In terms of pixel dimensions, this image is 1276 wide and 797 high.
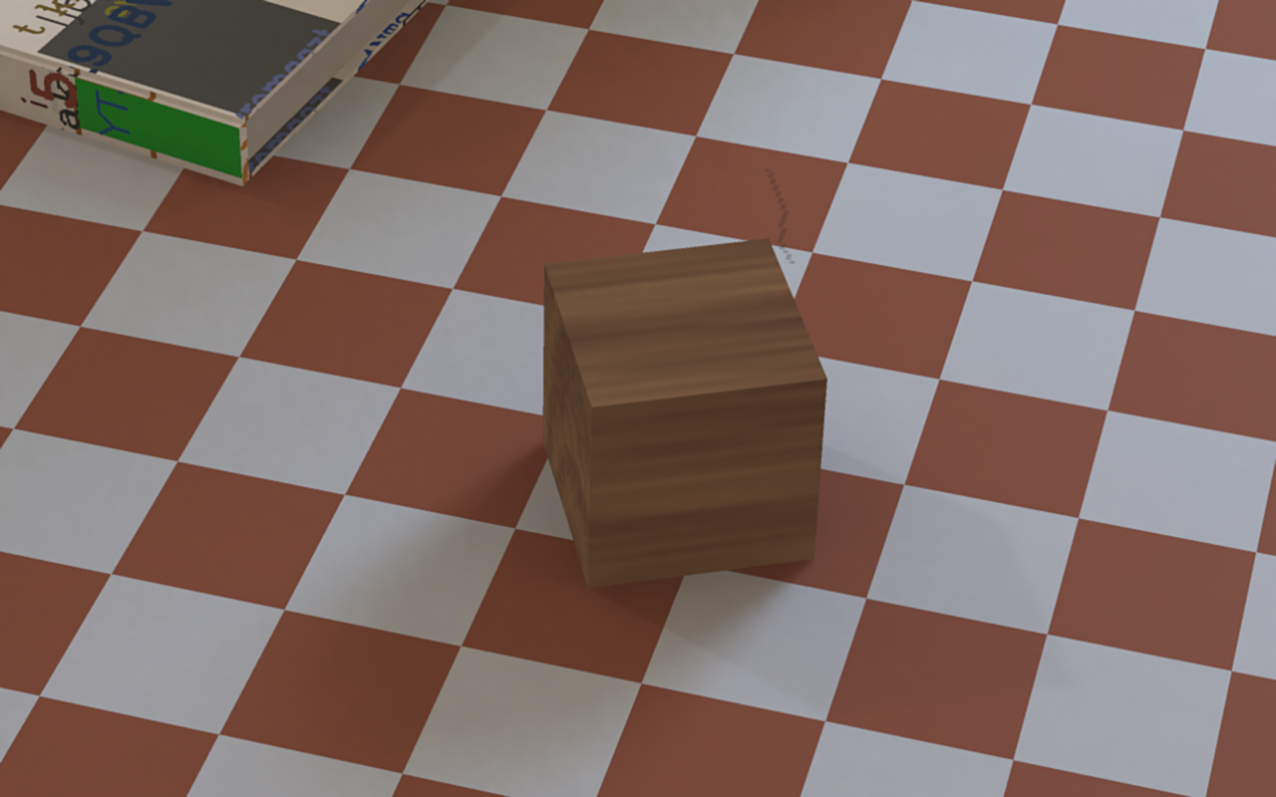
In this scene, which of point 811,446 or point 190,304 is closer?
point 811,446

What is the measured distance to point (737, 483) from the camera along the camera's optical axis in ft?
1.525

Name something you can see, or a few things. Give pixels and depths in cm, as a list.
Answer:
- block [682,411]: 45.5 cm

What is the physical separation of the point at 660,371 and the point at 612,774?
2.09 inches

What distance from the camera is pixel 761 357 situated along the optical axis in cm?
46.0

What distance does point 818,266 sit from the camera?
0.528 m

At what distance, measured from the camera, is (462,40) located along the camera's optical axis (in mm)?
573

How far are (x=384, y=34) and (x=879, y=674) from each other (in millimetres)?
165

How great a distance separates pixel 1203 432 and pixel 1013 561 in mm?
41

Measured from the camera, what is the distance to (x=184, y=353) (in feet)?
1.667

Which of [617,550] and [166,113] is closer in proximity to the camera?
[617,550]

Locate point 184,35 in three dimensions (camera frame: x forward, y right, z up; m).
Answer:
(0.551, -0.071, 0.057)

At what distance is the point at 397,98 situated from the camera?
1.837ft

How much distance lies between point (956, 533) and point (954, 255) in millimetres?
64

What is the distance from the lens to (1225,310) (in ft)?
1.712

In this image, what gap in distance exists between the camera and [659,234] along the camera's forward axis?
1.749 feet

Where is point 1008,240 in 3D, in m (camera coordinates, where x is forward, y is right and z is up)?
(0.534, 0.056, 0.024)
